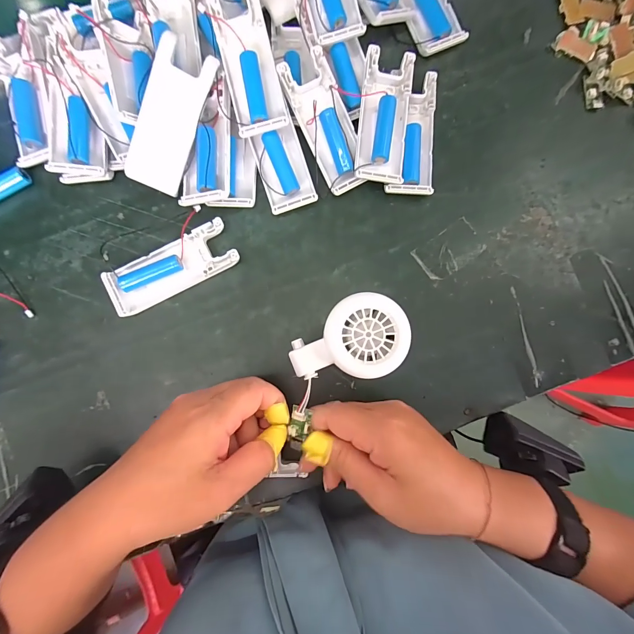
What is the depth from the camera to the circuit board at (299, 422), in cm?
23.4
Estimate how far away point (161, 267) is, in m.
0.261
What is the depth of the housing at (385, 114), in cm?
27.1
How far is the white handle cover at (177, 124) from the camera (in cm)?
24.5
